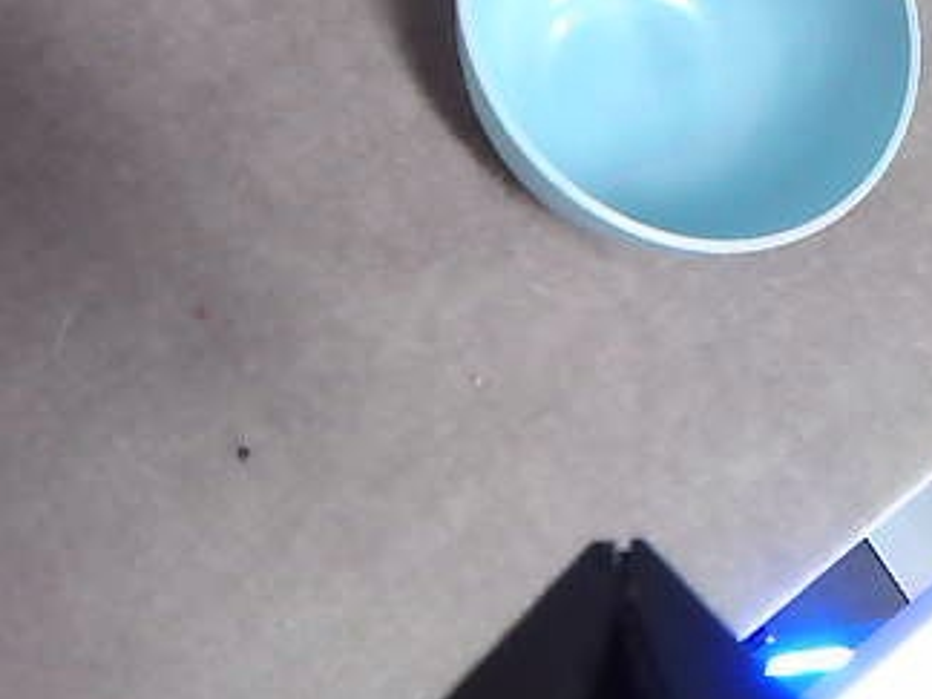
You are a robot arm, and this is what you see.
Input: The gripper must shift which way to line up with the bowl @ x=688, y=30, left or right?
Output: Right, no doubt.
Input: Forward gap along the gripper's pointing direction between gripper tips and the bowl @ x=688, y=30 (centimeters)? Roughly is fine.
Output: 27 centimeters forward.
